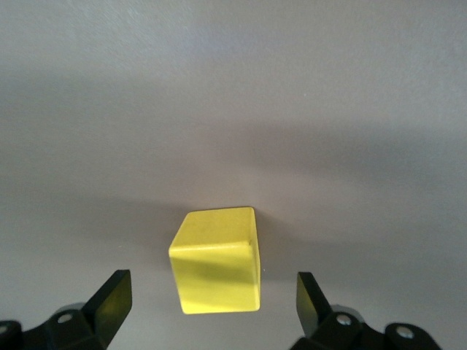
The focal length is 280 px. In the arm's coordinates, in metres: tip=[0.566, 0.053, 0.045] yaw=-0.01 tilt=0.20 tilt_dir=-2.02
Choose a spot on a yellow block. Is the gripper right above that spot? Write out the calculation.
Yellow block: pixel (213, 251)
Spot straight below the gripper: (216, 278)
Gap right in the image ~ -0.001 m
Gap up in the image ~ 0.018 m
Image right, in the arm's axes = (cos(yaw), sin(yaw)) = (cos(-0.01), sin(-0.01)) = (1.000, -0.010)
Image up, in the arm's axes = (-sin(yaw), cos(yaw)) = (0.010, 1.000)
Move = gap right * image right + gap up * image up = -0.001 * (1.000, -0.010) + 0.018 * (0.010, 1.000) = (-0.001, 0.018) m
Goal = tip + move = (0.566, 0.053) + (-0.001, 0.018) = (0.565, 0.071) m
Distance to move = sqrt((-0.001)**2 + 0.018**2) = 0.018 m
Lined up (within 0.02 m)? 0.018 < 0.02, so yes
